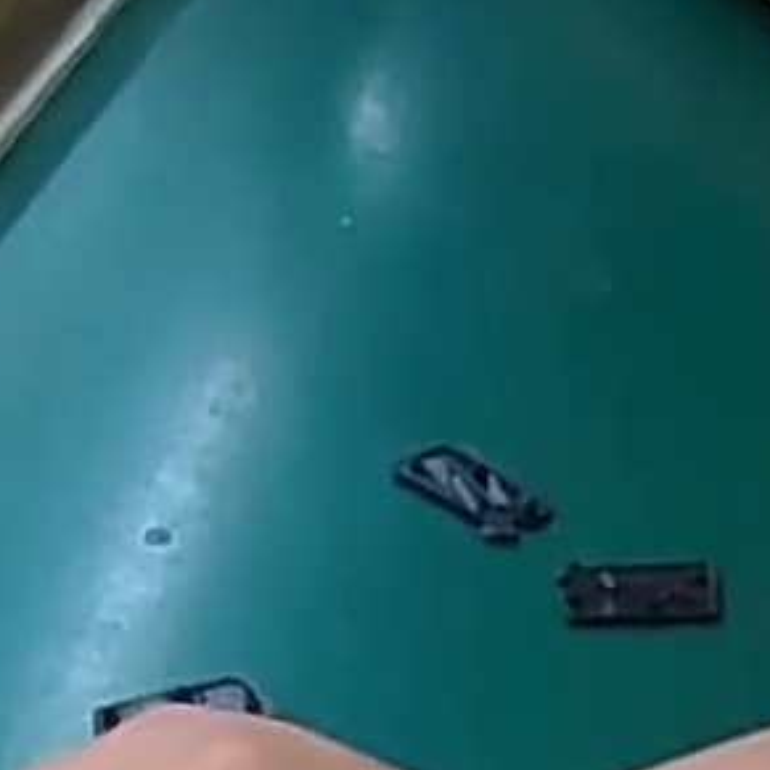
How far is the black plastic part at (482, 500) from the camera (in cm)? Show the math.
Edges: (410, 453), (535, 533)
Physical size ~ 3.4 cm
Size in pixels = sqrt((535 - 410)**2 + (533 - 453)**2) = 148 px
Focal length ~ 1980 px
Depth = focal length * physical size / size in pixels = 1980 * 3.4 / 148 = 45.5 cm
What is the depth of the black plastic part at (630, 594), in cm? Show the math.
Edges: (560, 595), (722, 593)
Physical size ~ 3.5 cm
Size in pixels = sqrt((722 - 560)**2 + (595 - 593)**2) = 162 px
Depth = focal length * physical size / size in pixels = 1980 * 3.5 / 162 = 42.8 cm
